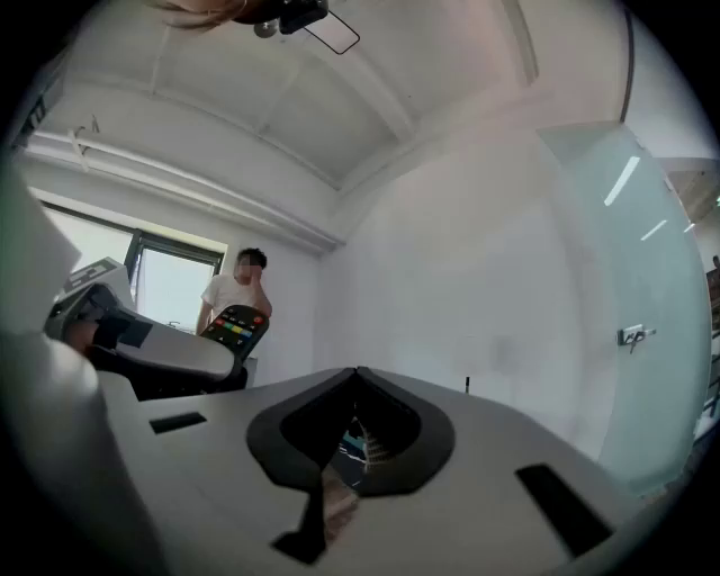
Depth comparison between the spot at pixel (368, 260) and the spot at pixel (339, 143): which is farther?
The spot at pixel (339, 143).

Depth comparison between the spot at pixel (369, 137) and the spot at pixel (415, 241): which is farther?
The spot at pixel (369, 137).

Find the distance between the spot at pixel (356, 194) and the camera.
2.04 m.

